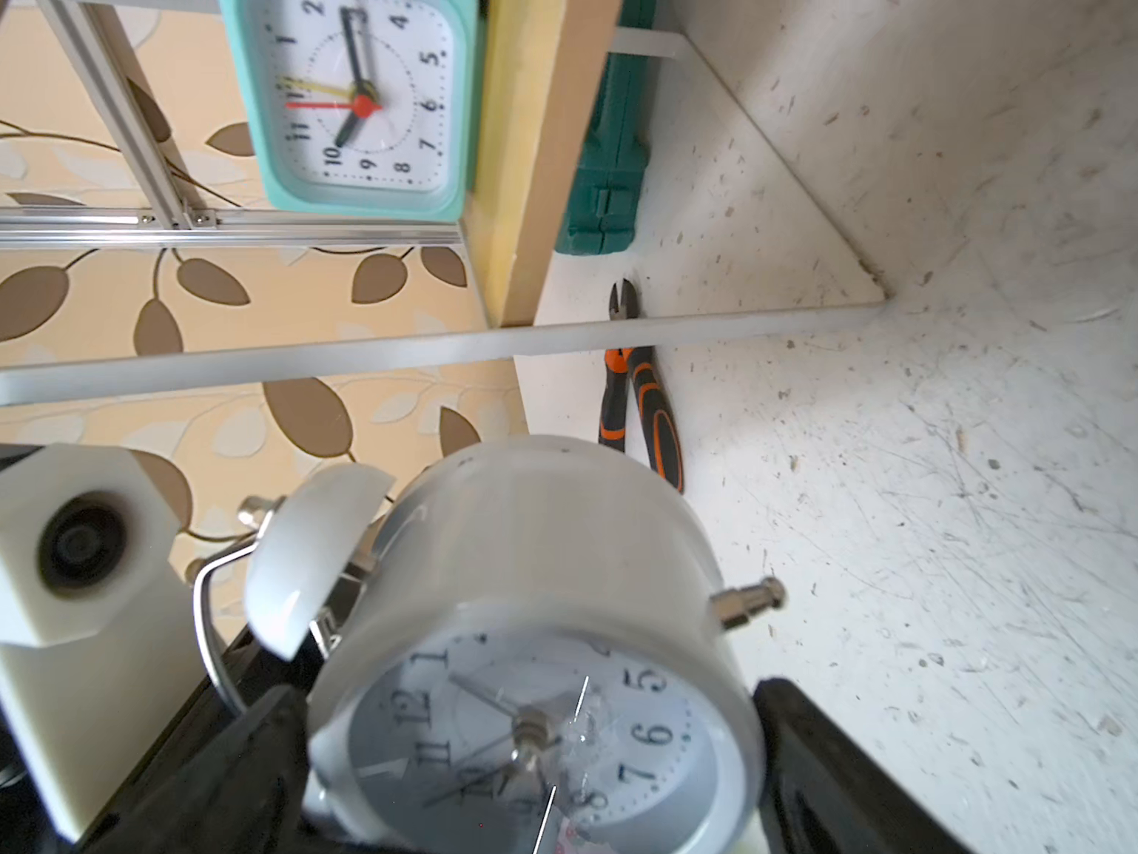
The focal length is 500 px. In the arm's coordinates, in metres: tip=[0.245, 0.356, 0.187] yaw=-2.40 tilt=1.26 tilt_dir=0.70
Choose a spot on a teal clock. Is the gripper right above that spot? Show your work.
Teal clock: pixel (357, 78)
Where the gripper would land: (1112, 542)
Gap right in the image ≈ -0.088 m
Gap up in the image ≈ 0.109 m
Image right, in the arm's axes = (cos(yaw), sin(yaw)) = (cos(-2.40), sin(-2.40)) = (-0.737, -0.675)
Image up, in the arm's axes = (-sin(yaw), cos(yaw)) = (0.675, -0.737)
Move = gap right × image right + gap up × image up = -0.088 × (-0.737, -0.675) + 0.109 × (0.675, -0.737) = (0.138, -0.021) m
New position = tip + move = (0.245, 0.356) + (0.138, -0.021) = (0.383, 0.335) m
Length of the move = √(0.138² + (-0.021)²) = 0.140 m
Lined up (within 0.02 m)? 0.140 ≥ 0.02, so no
